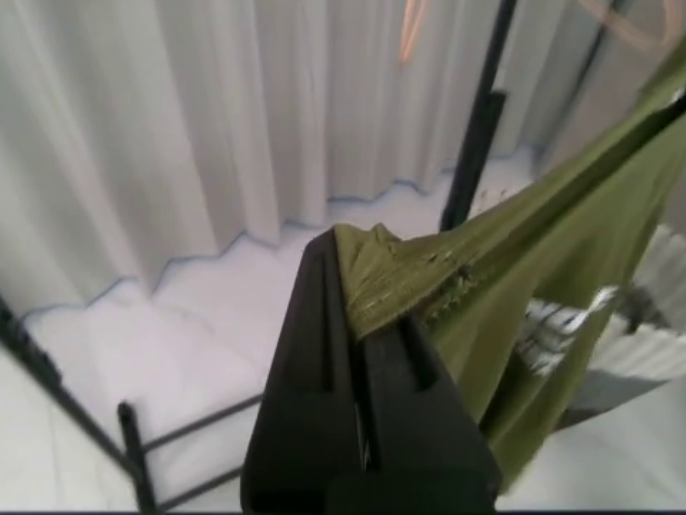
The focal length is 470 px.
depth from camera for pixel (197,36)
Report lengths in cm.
102.7

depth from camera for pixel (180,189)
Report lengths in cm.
125.5

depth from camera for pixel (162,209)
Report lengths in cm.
128.4

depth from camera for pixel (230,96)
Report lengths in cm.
116.3

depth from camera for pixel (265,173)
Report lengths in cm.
131.7

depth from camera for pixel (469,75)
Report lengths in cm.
149.4

